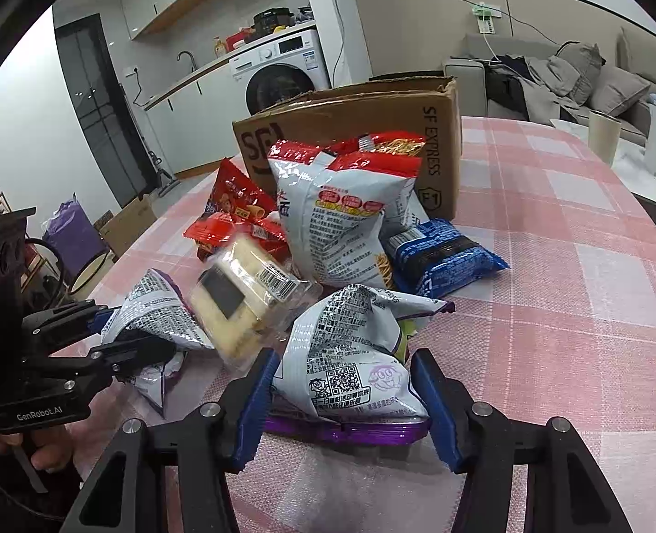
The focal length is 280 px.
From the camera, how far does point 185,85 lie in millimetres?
2025

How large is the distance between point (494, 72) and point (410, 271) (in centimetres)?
164.6

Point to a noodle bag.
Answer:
(346, 216)

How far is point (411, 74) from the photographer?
1909 mm

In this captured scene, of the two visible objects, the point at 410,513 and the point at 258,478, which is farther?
the point at 258,478

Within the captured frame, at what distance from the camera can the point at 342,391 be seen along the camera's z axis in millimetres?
93

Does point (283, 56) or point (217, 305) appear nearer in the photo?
point (217, 305)

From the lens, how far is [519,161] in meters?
0.32

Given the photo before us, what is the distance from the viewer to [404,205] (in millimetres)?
200

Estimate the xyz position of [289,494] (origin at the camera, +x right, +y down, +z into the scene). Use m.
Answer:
(-0.023, 0.121, 0.114)

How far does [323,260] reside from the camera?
165mm

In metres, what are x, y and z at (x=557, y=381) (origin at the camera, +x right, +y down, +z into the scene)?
(0.138, 0.067, 0.117)

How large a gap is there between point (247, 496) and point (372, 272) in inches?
6.22

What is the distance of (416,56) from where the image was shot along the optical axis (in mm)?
1795

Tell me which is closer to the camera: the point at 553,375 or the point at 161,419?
the point at 553,375

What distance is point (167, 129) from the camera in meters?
2.47

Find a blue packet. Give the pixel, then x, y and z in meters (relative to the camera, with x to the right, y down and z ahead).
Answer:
(443, 253), at (0.077, -0.010, 0.179)

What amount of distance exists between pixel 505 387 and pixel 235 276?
0.16 metres

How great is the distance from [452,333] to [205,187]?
51.5 centimetres
